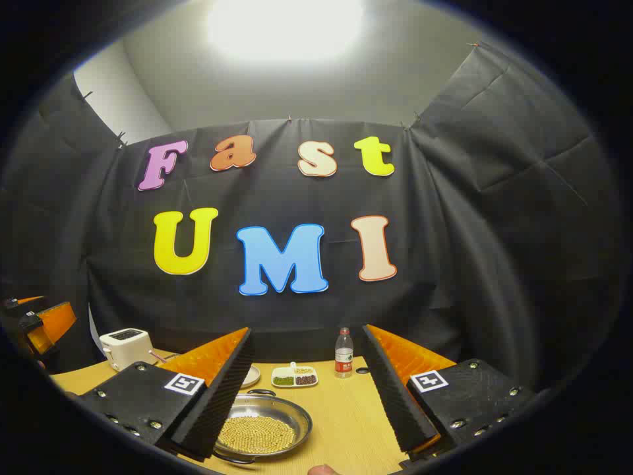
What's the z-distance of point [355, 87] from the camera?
1636 millimetres
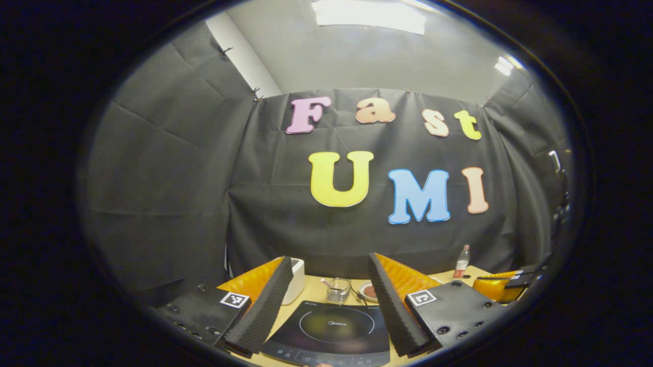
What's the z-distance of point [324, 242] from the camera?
813 millimetres
